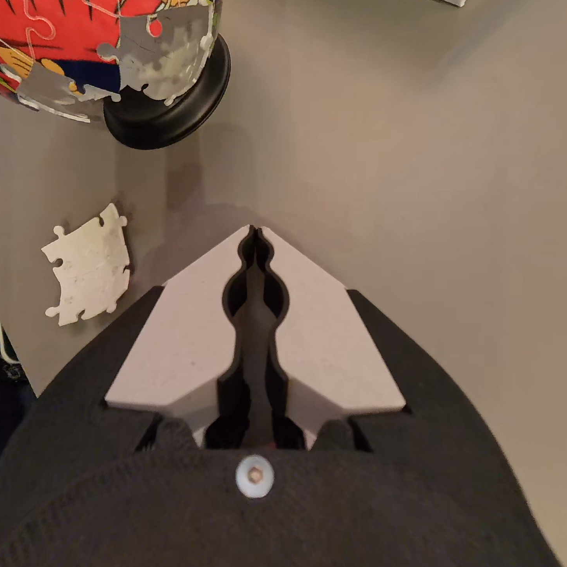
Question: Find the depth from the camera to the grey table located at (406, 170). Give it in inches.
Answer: 5.7 in

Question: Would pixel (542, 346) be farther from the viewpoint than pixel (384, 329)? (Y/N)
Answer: Y

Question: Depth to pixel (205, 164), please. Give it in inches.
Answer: 6.6 in

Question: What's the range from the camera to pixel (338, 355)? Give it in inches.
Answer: 3.1 in

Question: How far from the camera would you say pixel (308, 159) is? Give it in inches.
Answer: 6.1 in

